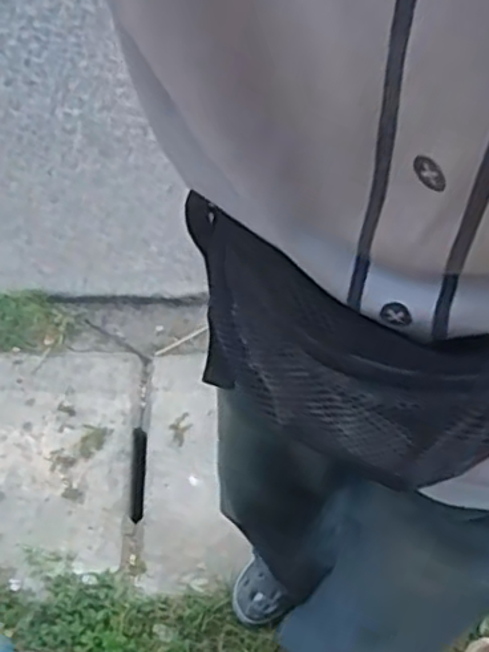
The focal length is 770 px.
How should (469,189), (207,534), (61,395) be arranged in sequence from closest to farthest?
(469,189) → (207,534) → (61,395)

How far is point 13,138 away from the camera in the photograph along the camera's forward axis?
181.6cm

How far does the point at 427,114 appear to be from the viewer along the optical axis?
0.833ft

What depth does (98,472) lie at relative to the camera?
1.39 metres

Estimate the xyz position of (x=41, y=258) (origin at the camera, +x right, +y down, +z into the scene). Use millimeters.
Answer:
(-419, -132, 1630)

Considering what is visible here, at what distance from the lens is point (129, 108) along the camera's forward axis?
1.88 metres

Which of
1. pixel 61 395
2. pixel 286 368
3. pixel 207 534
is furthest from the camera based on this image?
pixel 61 395

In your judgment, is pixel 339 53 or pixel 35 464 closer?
pixel 339 53

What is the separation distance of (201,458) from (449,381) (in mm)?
1100

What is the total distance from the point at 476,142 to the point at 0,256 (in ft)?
4.96

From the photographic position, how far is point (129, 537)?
1333 mm

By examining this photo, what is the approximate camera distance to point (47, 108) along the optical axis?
187.7cm

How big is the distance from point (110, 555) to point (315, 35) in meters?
1.19

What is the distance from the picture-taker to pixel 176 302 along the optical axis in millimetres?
1608

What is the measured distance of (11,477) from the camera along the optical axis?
4.526 feet

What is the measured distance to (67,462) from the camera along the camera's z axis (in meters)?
1.40

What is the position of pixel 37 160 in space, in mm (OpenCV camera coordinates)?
(-459, -357, 1789)

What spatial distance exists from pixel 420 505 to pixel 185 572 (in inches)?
32.42

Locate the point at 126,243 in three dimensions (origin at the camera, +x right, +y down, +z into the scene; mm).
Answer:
(-246, -164, 1654)

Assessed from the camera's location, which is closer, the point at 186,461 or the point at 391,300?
the point at 391,300

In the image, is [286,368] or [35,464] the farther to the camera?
[35,464]

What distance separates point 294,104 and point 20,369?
131.2 centimetres

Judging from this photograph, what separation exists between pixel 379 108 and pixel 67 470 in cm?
122.8
